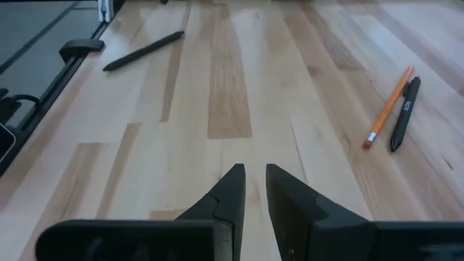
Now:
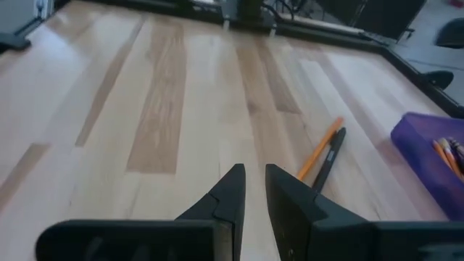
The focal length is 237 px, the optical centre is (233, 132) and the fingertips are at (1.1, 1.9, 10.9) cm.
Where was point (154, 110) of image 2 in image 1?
[220, 84]
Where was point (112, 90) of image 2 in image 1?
[179, 72]
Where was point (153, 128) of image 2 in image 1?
[222, 100]
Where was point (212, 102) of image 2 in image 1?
[271, 70]
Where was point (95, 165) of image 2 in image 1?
[181, 136]
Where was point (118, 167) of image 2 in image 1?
[200, 136]
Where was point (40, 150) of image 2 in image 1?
[136, 128]
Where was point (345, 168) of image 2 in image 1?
[424, 116]
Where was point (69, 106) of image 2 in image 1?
[147, 90]
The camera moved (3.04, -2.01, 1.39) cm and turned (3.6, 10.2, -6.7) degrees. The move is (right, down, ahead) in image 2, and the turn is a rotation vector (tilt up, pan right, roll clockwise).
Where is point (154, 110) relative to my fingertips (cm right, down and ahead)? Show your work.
Match in image 1: (220, 84)
Lens distortion: small
With the camera's turn undone = (220, 84) rotated by (-3.6, -10.2, 6.7) degrees = (182, 95)
Disparity in x = 182 - 154 = 28 px
Pixels from centre = 182 - 233 = -51 px
Depth = (focal length × move right - pixels from centre × move ahead) / disparity = (237 × 3.04 - (-51) × 1.39) / 28 = (720.48 - (-70.89)) / 28 = 791.37 / 28 = 28.3 cm
Right of the camera = (x - centre x) × depth / focal length = (154 - 233) × 28.3 / 237 = -9.4 cm
Down from the camera = (y - centre y) × depth / focal length = (110 - 132) × 28.3 / 237 = -2.6 cm
From the fingertips = (right, down, depth) - fingertips = (-9.4, -2.6, 28.3) - (1.1, 1.9, 10.9) = (-10.5, -4.5, 17.4) cm
Between the fingers? no
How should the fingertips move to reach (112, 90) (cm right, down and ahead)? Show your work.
Match in image 1: (179, 72)
Lens distortion: small
With the camera's turn undone = (179, 72) rotated by (-3.6, -10.2, 6.7) degrees = (141, 76)
Disparity in x = 141 - 112 = 29 px
Pixels from centre = 141 - 233 = -92 px
Depth = (focal length × move right - pixels from centre × move ahead) / disparity = (237 × 3.04 - (-92) × 1.39) / 29 = (720.48 - (-127.88)) / 29 = 848.36 / 29 = 29.3 cm
Right of the camera ≈ -15.1 cm
Down from the camera ≈ -5.3 cm
From the fingertips = (right, down, depth) - fingertips = (-15.1, -5.3, 29.3) - (1.1, 1.9, 10.9) = (-16.2, -7.2, 18.4) cm
Between the fingers? no
